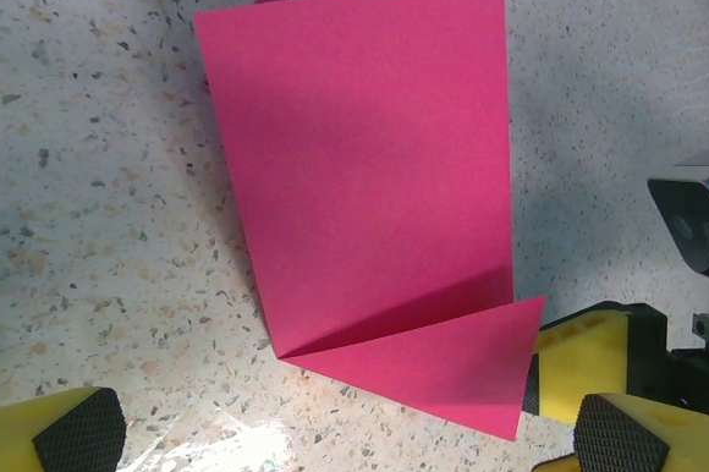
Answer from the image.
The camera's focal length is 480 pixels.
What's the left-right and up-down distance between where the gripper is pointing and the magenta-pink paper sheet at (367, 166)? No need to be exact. 0 cm right, 3 cm up
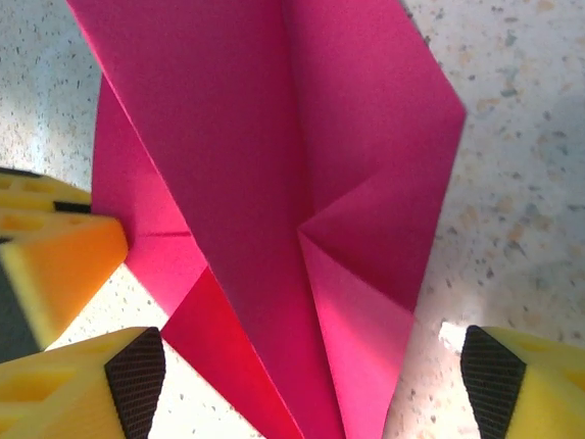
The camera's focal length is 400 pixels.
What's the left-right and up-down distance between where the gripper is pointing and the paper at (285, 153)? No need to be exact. 1 cm left, 3 cm up
